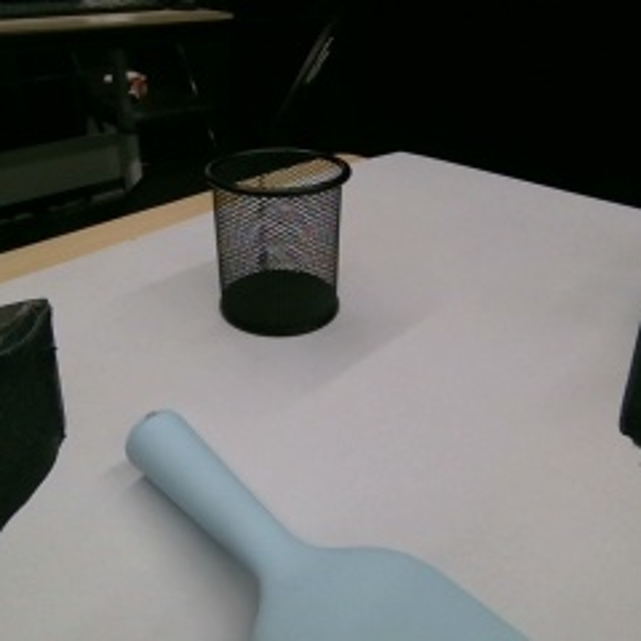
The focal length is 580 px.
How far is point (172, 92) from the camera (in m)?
2.096
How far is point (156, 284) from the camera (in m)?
0.438
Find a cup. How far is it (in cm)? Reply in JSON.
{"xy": [281, 241], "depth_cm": 34.5}
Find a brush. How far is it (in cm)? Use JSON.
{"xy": [300, 562], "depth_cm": 19.4}
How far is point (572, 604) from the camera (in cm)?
22.1
